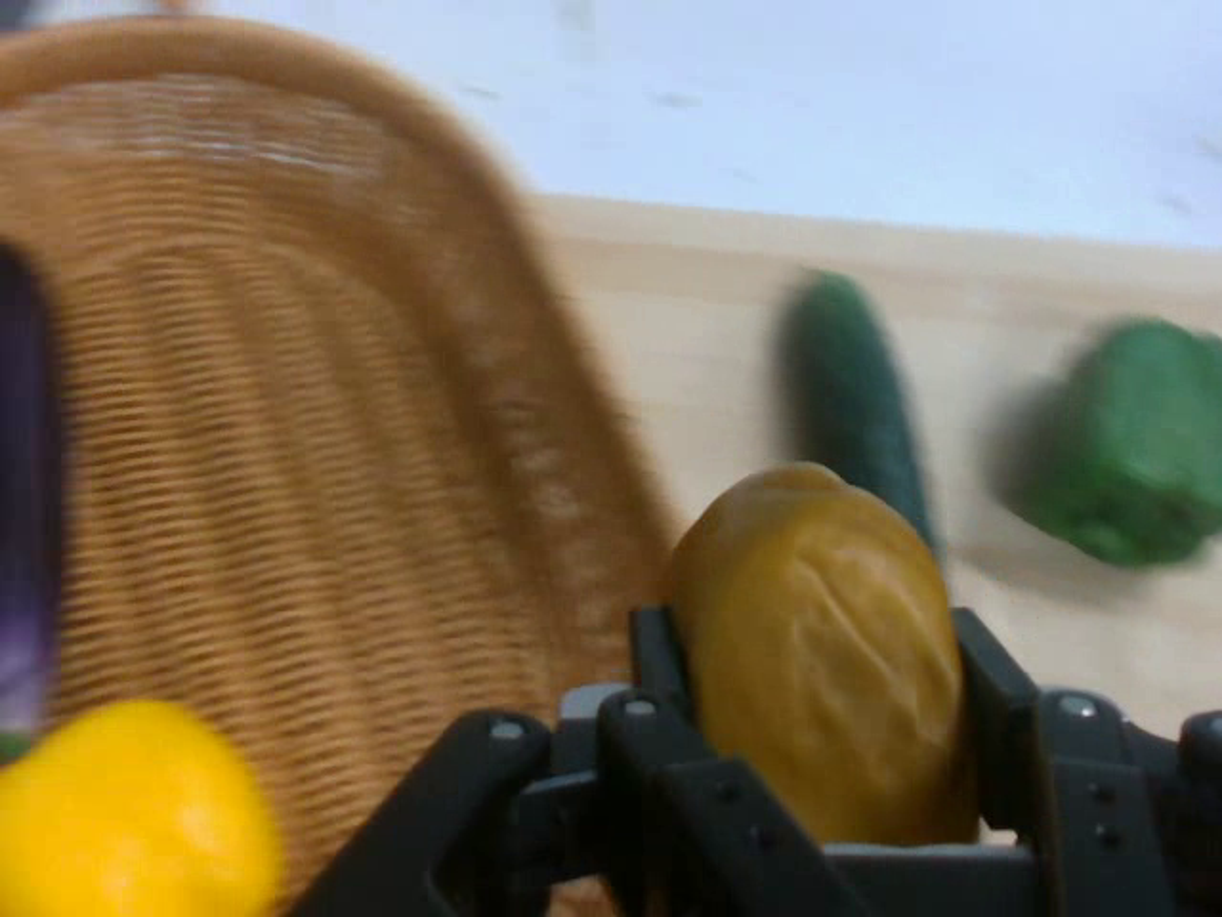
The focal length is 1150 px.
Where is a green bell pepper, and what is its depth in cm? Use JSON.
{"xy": [1129, 442], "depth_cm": 38.2}
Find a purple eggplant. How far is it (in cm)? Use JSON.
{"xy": [25, 516], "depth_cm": 35.7}
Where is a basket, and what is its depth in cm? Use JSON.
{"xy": [287, 419], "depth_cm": 41.4}
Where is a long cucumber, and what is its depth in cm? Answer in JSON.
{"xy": [848, 404], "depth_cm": 41.7}
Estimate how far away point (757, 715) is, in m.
0.154
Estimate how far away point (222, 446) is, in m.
0.407
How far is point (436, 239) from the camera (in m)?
0.429
